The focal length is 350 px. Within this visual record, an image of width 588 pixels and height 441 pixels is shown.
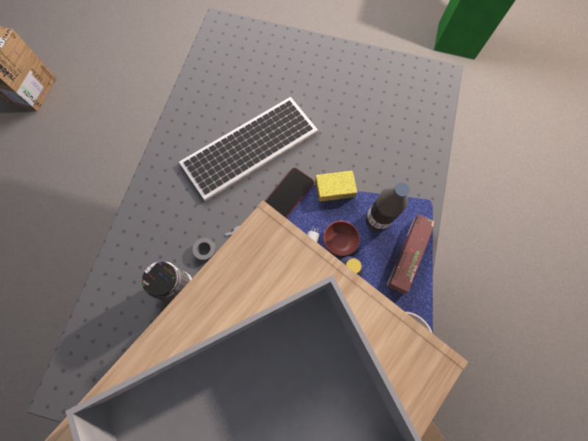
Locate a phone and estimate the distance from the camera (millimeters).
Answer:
(289,192), 904 millimeters

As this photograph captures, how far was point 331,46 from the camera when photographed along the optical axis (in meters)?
1.062

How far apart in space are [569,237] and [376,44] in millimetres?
1494

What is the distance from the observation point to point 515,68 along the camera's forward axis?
2086 mm

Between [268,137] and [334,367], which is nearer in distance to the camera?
[334,367]

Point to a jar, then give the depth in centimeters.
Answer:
(164,281), 70.9 centimeters

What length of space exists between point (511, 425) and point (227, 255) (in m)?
1.715

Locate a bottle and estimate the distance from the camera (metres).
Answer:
[387, 207], 0.745 metres

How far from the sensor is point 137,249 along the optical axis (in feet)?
2.814

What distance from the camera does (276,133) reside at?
947mm

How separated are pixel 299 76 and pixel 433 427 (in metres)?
0.927

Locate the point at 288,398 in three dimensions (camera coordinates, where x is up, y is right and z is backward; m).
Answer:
(-0.177, -0.005, -0.350)

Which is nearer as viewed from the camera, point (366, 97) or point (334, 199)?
point (334, 199)

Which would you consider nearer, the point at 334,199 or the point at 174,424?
the point at 174,424

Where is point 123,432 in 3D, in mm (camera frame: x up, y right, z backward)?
(-204, -164, -338)

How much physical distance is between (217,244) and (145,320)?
23.5 centimetres

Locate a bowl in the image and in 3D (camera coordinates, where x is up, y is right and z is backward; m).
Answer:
(342, 238), at (-0.045, 0.120, -0.874)

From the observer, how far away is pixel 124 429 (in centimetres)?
33.8

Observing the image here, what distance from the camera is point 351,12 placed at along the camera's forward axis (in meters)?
2.189

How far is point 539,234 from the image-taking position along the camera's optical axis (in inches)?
69.76

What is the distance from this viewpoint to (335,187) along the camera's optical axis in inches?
34.68
